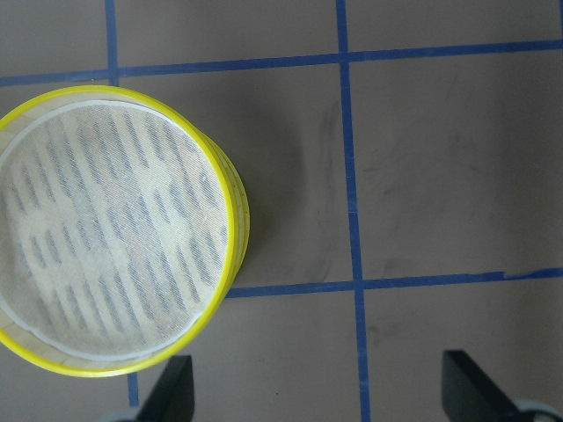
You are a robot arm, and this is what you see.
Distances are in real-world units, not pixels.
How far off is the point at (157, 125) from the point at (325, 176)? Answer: about 17.6 centimeters
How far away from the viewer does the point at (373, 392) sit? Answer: about 42.7 centimeters
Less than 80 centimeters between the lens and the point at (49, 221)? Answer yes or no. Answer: yes
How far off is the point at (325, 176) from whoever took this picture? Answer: about 42.3 centimeters
